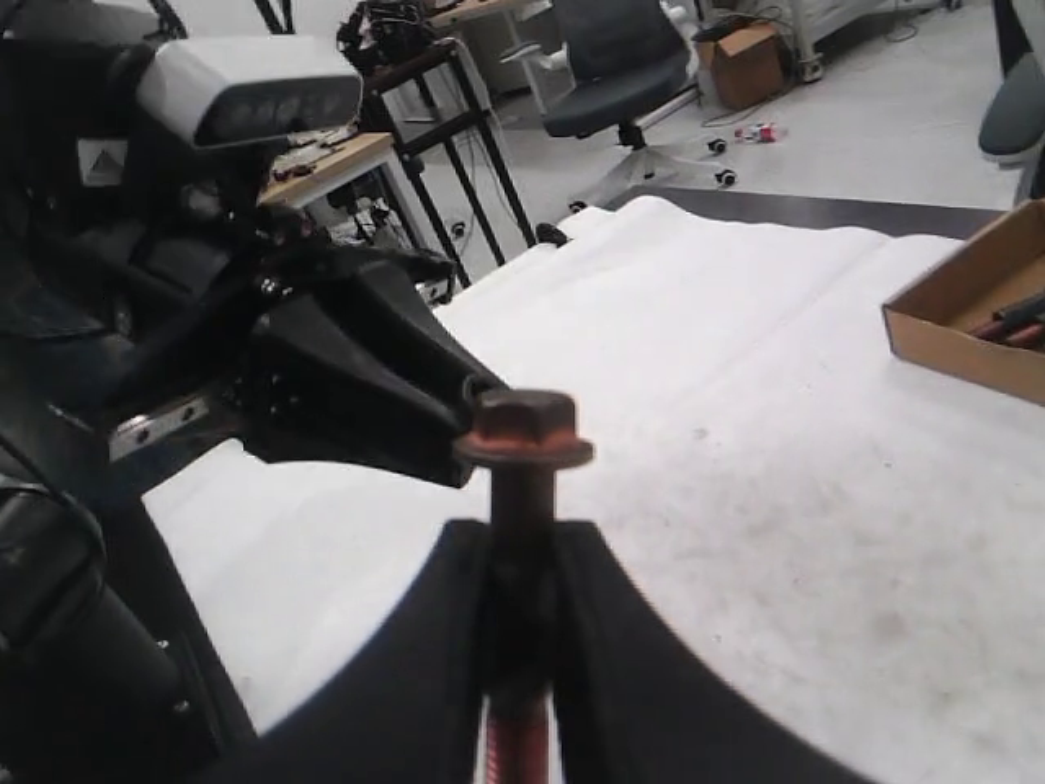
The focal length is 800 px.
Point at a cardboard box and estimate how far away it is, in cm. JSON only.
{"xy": [742, 61], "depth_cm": 341.4}
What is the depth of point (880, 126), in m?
2.798
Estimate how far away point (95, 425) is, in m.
0.227
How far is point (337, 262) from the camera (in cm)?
28.1
